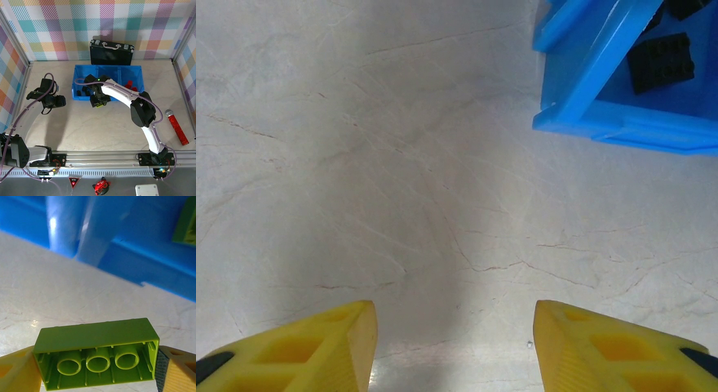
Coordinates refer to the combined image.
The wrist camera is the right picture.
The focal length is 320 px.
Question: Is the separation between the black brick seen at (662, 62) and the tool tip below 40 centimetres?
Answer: Yes.

